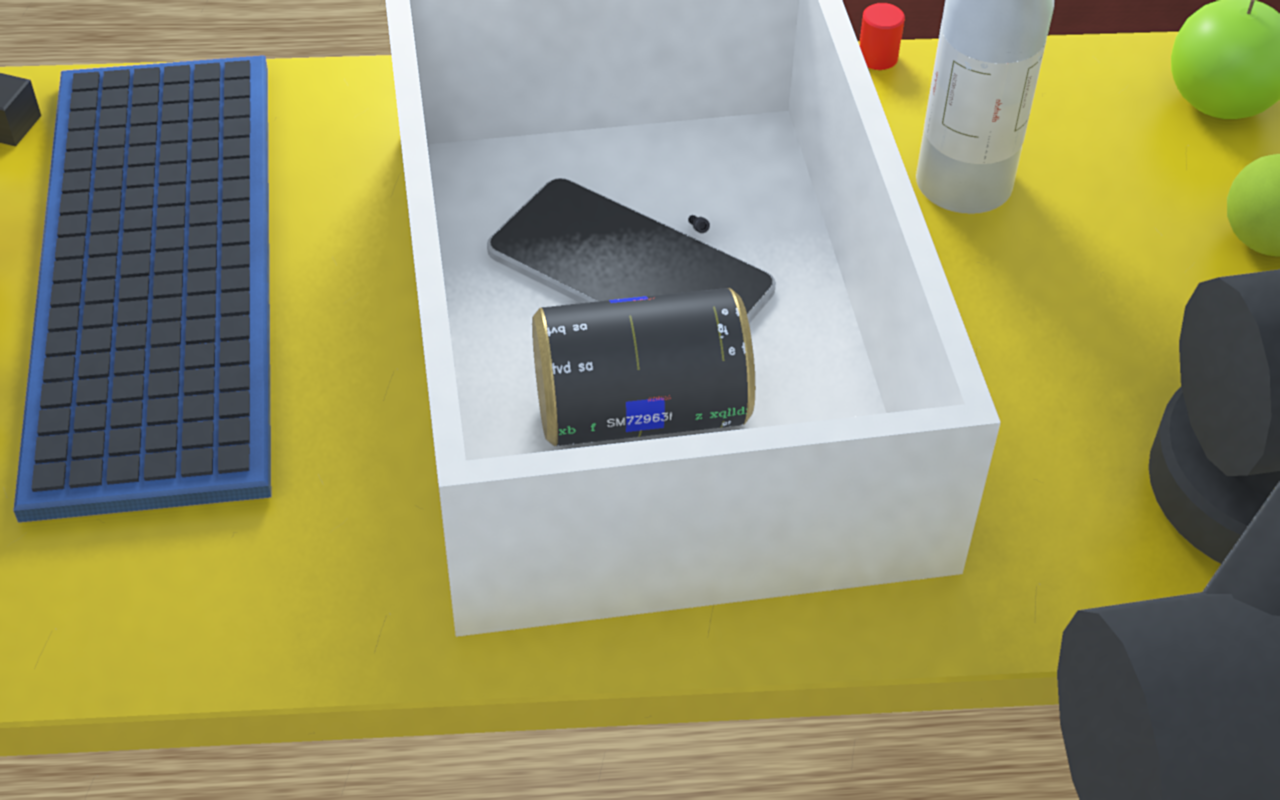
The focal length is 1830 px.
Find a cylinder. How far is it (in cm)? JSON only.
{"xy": [881, 36], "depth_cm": 118.1}
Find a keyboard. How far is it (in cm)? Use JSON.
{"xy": [152, 294], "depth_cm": 104.1}
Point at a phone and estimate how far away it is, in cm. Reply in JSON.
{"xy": [615, 251], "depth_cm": 107.3}
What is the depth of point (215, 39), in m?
2.52
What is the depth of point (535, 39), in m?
1.10
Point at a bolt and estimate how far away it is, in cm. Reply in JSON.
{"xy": [699, 223], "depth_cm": 107.8}
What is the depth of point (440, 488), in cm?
81.9
